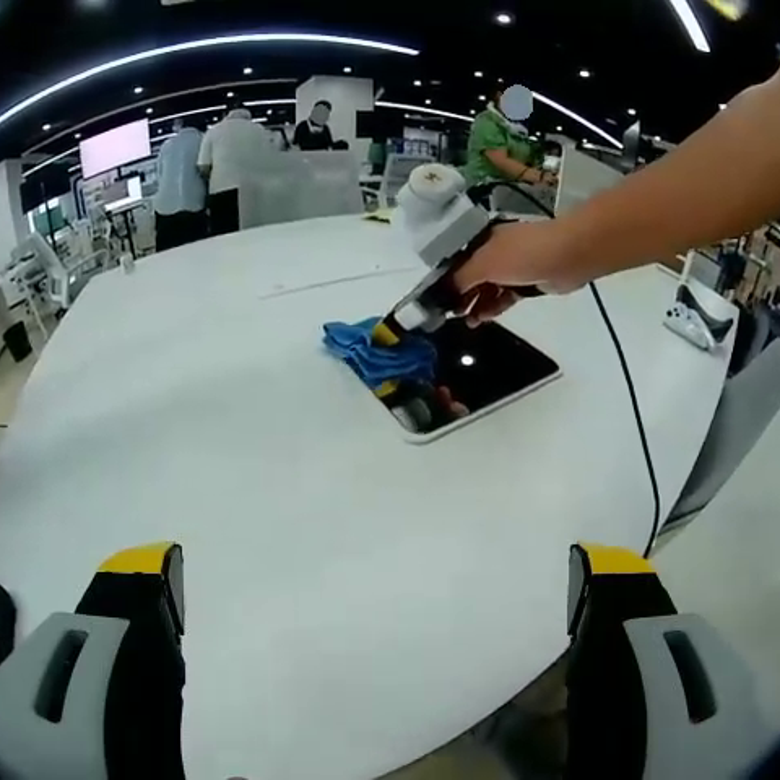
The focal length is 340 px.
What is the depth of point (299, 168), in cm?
104.3
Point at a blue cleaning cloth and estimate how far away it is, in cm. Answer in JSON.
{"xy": [408, 358], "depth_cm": 35.7}
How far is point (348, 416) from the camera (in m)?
0.325
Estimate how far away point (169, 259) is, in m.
0.793
